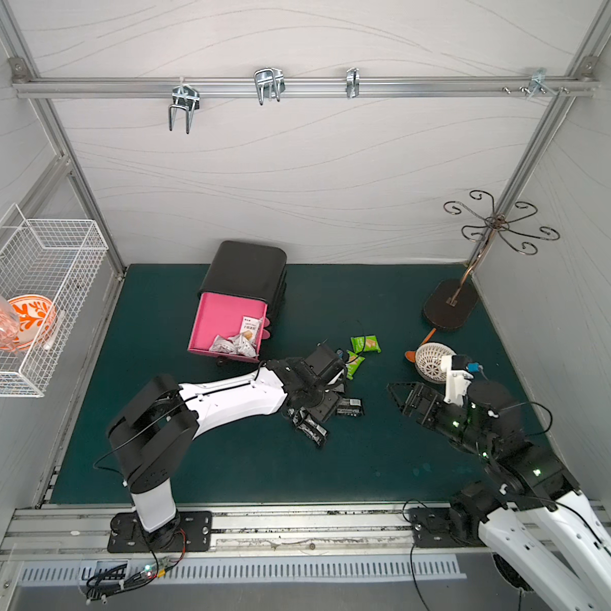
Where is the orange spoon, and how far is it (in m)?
(410, 356), 1.006 m
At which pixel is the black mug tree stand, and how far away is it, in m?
(451, 305), 1.123 m
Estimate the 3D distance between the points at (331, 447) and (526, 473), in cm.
43.4
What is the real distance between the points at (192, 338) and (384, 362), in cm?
51.6
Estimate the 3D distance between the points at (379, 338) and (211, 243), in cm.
59.8
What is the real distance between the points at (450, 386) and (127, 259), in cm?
105.1
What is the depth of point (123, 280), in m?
1.228
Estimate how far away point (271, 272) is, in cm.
100.5
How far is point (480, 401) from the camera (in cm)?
54.9
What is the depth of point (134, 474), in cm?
45.2
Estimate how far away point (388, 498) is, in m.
0.797
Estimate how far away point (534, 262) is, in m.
0.802
